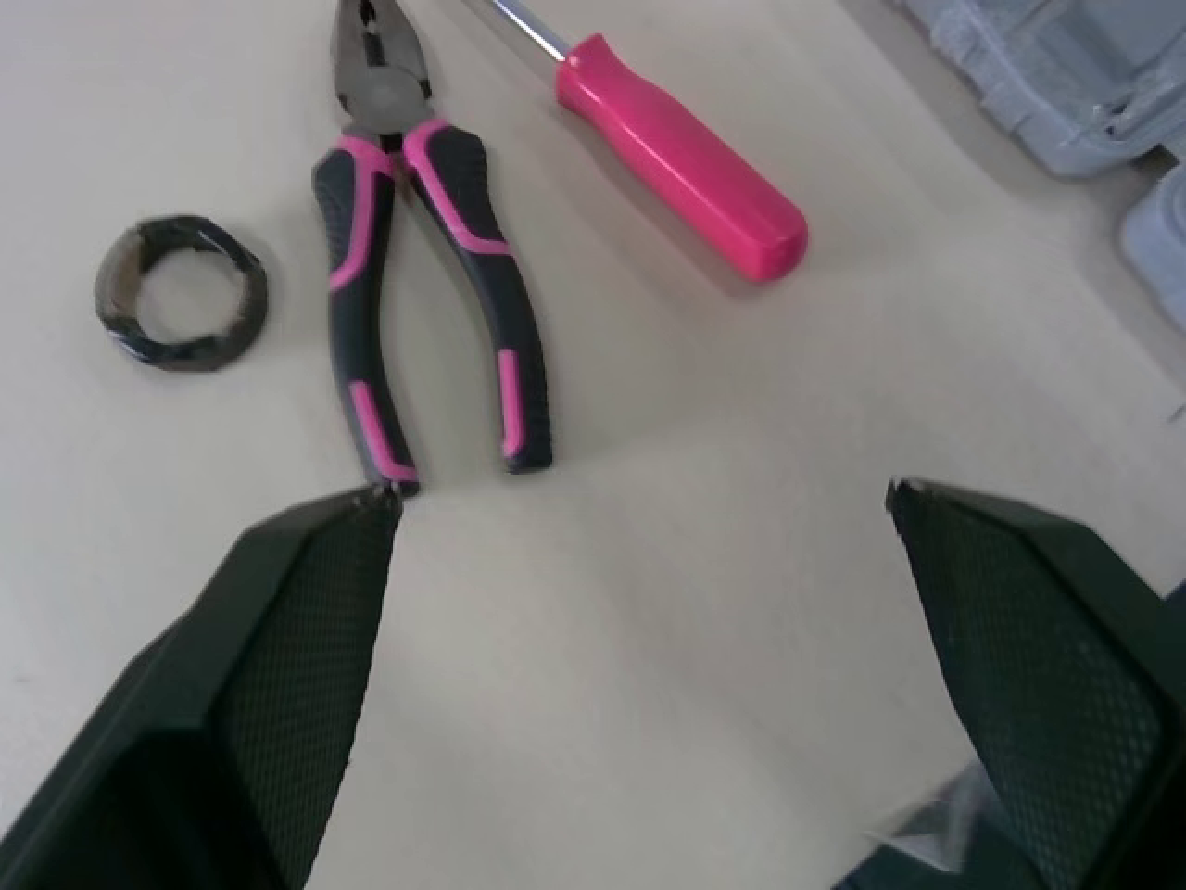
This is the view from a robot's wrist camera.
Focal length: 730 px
Reading the photo right to left like a line of Arabic text, do you come to the black tape roll before or after the photo's centre?
=> after
To set a sponge in the opposite half of the image from the black tape roll, should the robot put it in the left or right half?
=> right
